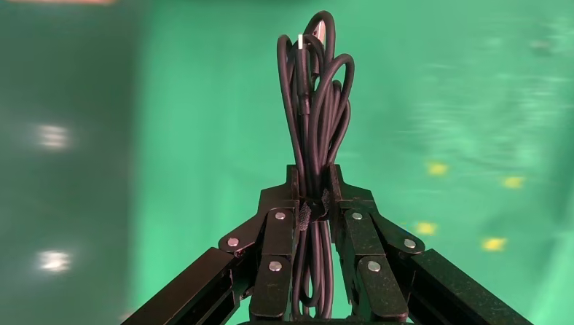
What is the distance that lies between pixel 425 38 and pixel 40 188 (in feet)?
1.623

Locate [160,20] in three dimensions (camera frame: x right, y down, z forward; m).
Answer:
(-0.130, -0.146, 0.331)

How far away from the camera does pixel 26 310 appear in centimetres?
49.0

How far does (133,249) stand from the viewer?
1.332 feet

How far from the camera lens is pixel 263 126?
1.058 feet

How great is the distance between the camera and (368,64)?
11.06 inches

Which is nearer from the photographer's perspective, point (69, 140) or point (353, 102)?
point (353, 102)

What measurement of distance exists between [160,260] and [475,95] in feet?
1.274

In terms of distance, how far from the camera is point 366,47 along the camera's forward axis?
0.279 meters

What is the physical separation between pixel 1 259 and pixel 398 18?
0.624 meters

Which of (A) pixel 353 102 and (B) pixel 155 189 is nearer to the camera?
(A) pixel 353 102

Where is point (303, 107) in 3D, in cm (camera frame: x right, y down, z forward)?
(0.8, -2.6, 14.8)

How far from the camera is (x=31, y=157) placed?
0.421 meters

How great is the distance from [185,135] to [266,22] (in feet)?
0.482

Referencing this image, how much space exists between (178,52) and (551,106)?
13.45 inches

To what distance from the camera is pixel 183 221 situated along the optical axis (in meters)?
0.376

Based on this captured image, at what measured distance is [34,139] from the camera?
41.3 cm

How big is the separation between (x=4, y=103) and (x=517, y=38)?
0.569 m

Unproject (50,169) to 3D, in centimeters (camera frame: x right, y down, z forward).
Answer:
(-30.6, 0.9, 41.7)

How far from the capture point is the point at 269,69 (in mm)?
308

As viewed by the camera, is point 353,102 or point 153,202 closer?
point 353,102
